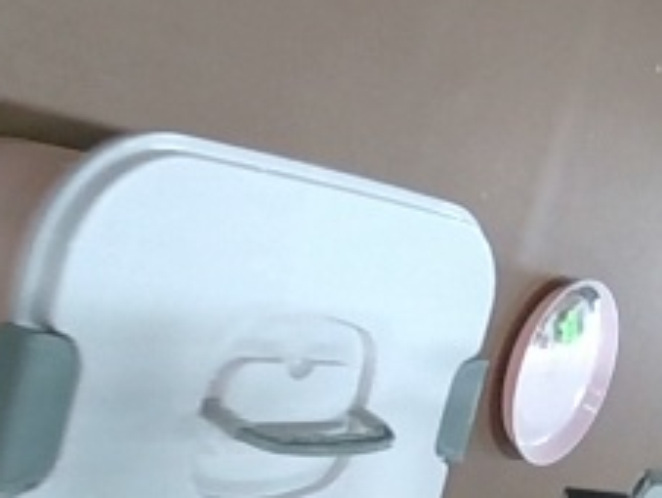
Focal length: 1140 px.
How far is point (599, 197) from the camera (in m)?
1.085
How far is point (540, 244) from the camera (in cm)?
102.1
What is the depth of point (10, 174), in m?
0.494
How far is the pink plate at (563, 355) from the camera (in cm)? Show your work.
Actual size ≈ 18.2 cm
Edges: (538, 464), (580, 281)
Size in pixels = √((580 − 538)² + (464 − 281)²) = 188 px
Depth = focal length × actual size / size in pixels = 1140 × 18.2 / 188 = 110.4 cm
